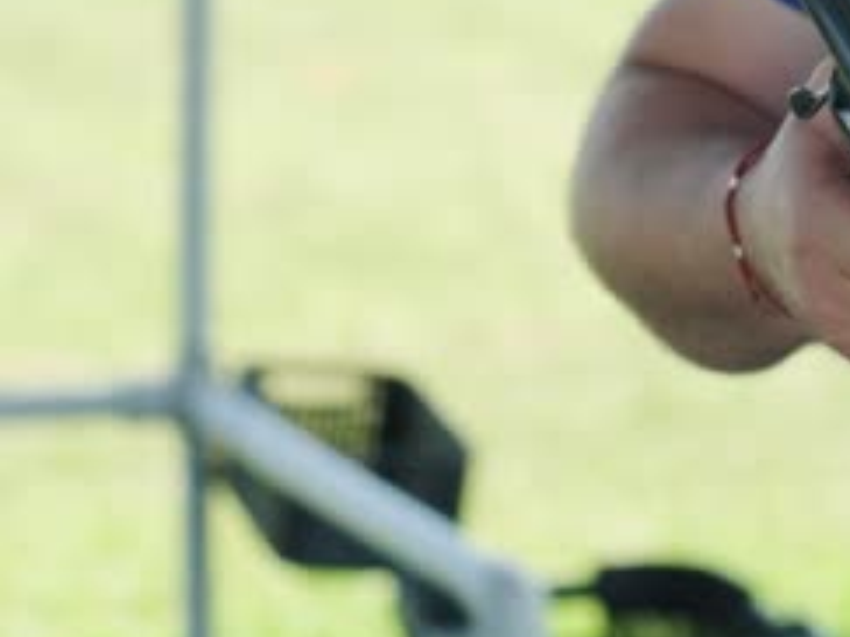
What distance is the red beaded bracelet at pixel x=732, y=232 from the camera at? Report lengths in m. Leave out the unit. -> 2.94
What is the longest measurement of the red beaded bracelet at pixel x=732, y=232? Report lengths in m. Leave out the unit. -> 0.08
